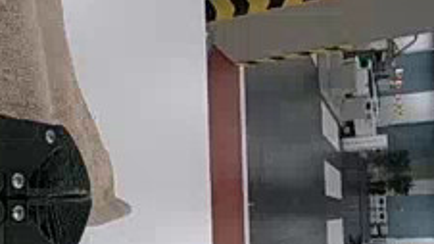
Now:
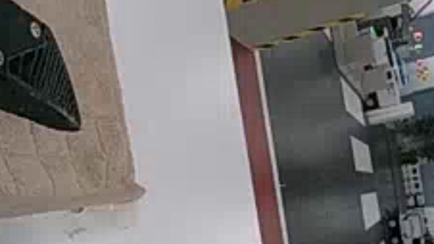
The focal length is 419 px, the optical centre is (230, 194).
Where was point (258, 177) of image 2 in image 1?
[227, 193]
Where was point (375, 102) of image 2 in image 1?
[351, 130]
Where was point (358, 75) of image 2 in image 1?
[338, 102]
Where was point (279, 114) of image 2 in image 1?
[256, 131]
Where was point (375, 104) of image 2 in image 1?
[351, 132]
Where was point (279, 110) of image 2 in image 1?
[257, 128]
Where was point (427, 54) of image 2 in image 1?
[405, 91]
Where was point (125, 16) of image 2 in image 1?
[77, 22]
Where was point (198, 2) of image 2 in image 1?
[175, 15]
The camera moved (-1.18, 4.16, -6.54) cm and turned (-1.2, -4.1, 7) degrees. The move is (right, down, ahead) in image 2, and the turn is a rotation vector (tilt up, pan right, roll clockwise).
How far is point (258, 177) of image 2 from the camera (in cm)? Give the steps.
Match in image 1: (227, 193)
Lens distortion: small
With the camera's turn undone = (227, 193) rotated by (1.2, 4.1, -7) degrees = (256, 183)
Shift in y = 183 - 177 = 6 px, too small to triangulate
Depth ≈ 290.1 cm
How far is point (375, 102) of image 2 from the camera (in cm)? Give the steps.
Match in image 1: (351, 130)
Lens distortion: small
With the camera's turn undone = (351, 130) rotated by (1.2, 4.1, -7) degrees = (375, 103)
Shift in y = 103 - 102 = 1 px, too small to triangulate
Depth ≈ 886.1 cm
